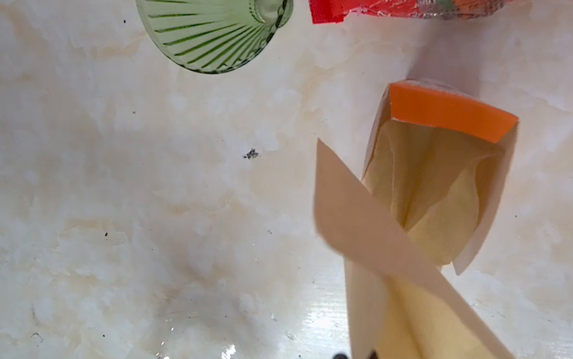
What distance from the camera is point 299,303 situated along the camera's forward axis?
0.33 metres

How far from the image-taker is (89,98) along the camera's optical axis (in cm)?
37.1

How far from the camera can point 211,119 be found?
0.33 metres

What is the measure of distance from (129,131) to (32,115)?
0.10 meters

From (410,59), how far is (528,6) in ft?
0.26

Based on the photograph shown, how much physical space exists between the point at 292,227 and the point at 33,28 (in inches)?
11.00

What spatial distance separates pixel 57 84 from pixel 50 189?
92 mm

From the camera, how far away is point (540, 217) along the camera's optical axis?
240 mm

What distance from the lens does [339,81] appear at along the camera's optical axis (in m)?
0.28

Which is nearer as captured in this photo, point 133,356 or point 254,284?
point 254,284

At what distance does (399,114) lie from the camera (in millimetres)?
156

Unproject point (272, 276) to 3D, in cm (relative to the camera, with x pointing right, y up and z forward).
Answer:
(-0.8, -7.2, 33.3)

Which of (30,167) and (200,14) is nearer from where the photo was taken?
(200,14)

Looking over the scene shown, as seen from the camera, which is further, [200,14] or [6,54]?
[6,54]

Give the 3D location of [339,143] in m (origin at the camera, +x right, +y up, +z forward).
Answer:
(0.040, 0.025, 0.287)

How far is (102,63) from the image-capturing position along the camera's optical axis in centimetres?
35.8

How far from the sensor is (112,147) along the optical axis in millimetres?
371

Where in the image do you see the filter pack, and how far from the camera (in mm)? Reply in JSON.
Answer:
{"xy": [453, 114], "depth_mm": 150}

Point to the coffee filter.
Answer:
(416, 300)
